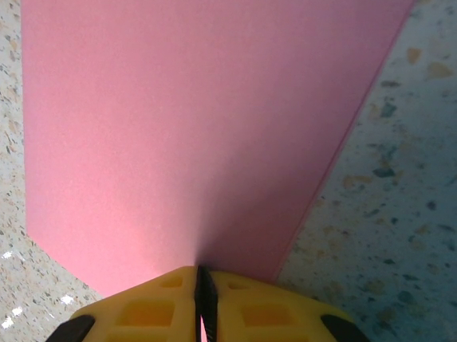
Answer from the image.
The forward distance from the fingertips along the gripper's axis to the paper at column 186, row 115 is 0.008 m.
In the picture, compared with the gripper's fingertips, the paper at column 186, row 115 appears higher.
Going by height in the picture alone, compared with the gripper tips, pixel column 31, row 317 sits lower.
